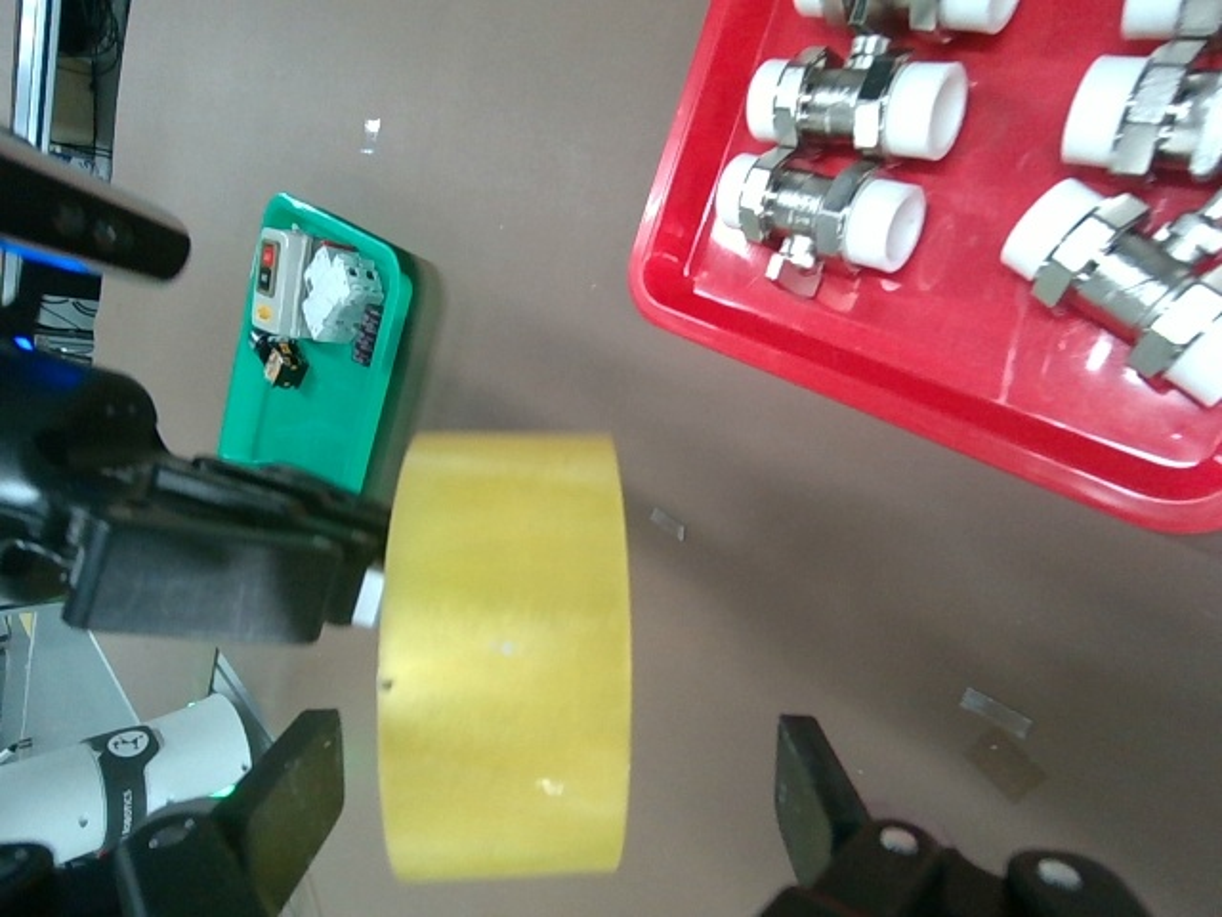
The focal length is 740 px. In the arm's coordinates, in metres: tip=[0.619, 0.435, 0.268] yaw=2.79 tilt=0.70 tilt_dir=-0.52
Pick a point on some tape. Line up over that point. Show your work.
Tape: at (506, 640)
Going straight down, the gripper lands at: (567, 730)
Offset right in the picture ~ -0.003 m
Offset up in the picture ~ 0.022 m
Picture right, in the arm's axes = (cos(yaw), sin(yaw)) = (cos(2.79), sin(2.79)) = (-0.939, 0.344)
Picture up, in the arm's axes = (-sin(yaw), cos(yaw)) = (-0.344, -0.939)
Move = offset right * picture right + offset up * picture up = -0.003 * (-0.939, 0.344) + 0.022 * (-0.344, -0.939) = (-0.005, -0.022) m
New position = tip + move = (0.619, 0.435) + (-0.005, -0.022) = (0.614, 0.413) m
Length of the move = sqrt((-0.005)**2 + (-0.022)**2) = 0.023 m
Already lined up (within 0.02 m)? 0.023 >= 0.02, so no
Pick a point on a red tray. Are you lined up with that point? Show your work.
Red tray: at (944, 348)
Going straight down, the gripper lands at: (567, 730)
Offset right in the picture ~ 0.007 m
Offset up in the picture ~ 0.111 m
Picture right, in the arm's axes = (cos(yaw), sin(yaw)) = (cos(2.79), sin(2.79)) = (-0.939, 0.344)
Picture up, in the arm's axes = (-sin(yaw), cos(yaw)) = (-0.344, -0.939)
Move = offset right * picture right + offset up * picture up = 0.007 * (-0.939, 0.344) + 0.111 * (-0.344, -0.939) = (-0.045, -0.102) m
New position = tip + move = (0.619, 0.435) + (-0.045, -0.102) = (0.574, 0.333) m
Length of the move = sqrt((-0.045)**2 + (-0.102)**2) = 0.111 m
Lined up (within 0.02 m)? 0.111 >= 0.02, so no
